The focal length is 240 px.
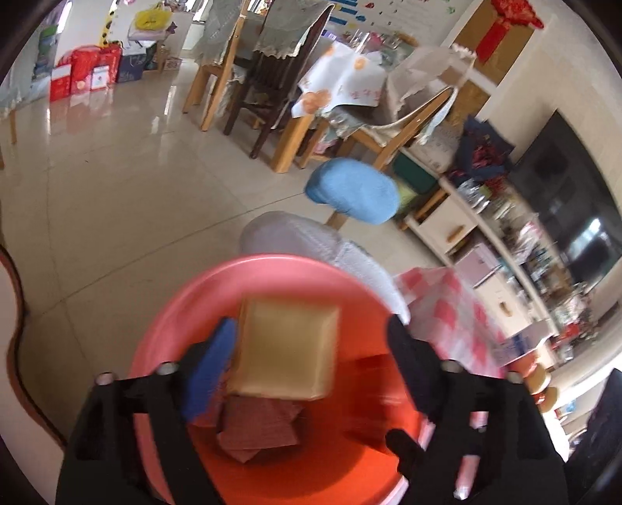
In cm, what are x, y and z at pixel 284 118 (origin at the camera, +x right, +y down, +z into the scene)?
(-15.0, -73.2, 110.5)

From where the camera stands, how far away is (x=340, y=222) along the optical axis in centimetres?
62.7

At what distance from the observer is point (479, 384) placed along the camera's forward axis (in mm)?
63

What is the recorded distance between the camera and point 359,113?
1095mm

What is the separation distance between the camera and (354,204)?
0.54 meters

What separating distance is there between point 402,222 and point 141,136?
168.6cm

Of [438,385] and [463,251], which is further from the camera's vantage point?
[463,251]

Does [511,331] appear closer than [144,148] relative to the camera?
No

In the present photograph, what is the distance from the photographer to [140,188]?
78.3 cm

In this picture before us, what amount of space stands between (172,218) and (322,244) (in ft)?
2.43

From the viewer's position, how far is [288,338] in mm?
133

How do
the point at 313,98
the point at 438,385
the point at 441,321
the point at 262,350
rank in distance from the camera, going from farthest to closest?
the point at 313,98
the point at 441,321
the point at 262,350
the point at 438,385

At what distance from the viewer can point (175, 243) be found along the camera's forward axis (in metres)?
0.73

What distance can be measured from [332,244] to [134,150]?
1.25 m

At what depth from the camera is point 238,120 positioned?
146.9cm

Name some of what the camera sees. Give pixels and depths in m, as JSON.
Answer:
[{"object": "pink bucket", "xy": [163, 330], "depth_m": 0.116}, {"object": "tan box", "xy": [288, 350], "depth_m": 0.131}]

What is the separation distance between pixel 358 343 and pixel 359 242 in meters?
1.00

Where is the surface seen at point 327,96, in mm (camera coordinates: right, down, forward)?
(67, -736, 915)
